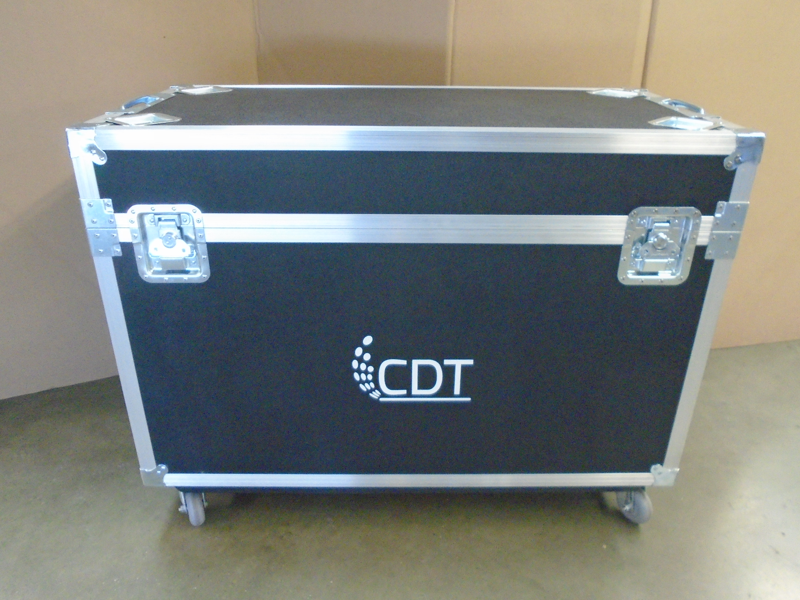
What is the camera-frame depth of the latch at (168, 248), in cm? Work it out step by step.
Edges: (131, 241), (206, 241)
Physical span parallel to the image plane ≈ 11.4 cm
Span in pixels = 206 − 131 = 75 px
Focal length ≈ 600 px
Depth = focal length × physical span / span in pixels = 600 × 11.4 / 75 = 91.2 cm
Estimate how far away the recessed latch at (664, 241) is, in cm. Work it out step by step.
Edges: (622, 245), (696, 244)
Physical span parallel to the image plane ≈ 11.4 cm
Span in pixels = √((696 − 622)² + (245 − 244)²) = 74 px
Depth = focal length × physical span / span in pixels = 600 × 11.4 / 74 = 92.4 cm
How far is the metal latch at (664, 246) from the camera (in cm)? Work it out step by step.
Edges: (622, 244), (696, 244)
Physical span parallel to the image plane ≈ 11.3 cm
Span in pixels = 696 − 622 = 74 px
Depth = focal length × physical span / span in pixels = 600 × 11.3 / 74 = 91.6 cm
